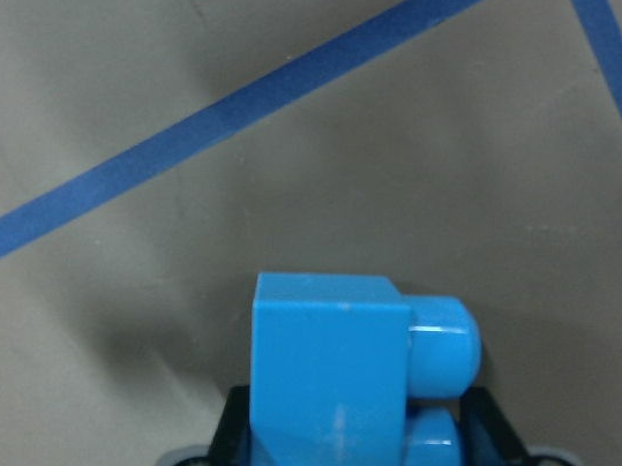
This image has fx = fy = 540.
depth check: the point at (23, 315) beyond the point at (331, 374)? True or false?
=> true
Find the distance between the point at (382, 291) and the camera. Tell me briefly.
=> The depth is 5.3 inches.
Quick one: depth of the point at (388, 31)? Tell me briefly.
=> Approximately 6.0 inches.
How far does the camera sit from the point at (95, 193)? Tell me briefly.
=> Roughly 6.3 inches from the viewpoint.
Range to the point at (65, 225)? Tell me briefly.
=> Estimated at 6.5 inches.
